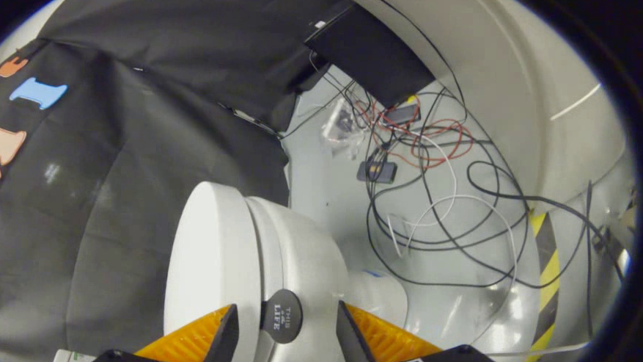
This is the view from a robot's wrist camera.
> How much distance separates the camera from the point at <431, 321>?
32.4 centimetres.
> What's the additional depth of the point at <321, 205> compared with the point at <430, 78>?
16.8 centimetres.
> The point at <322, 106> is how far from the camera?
91.3 centimetres.
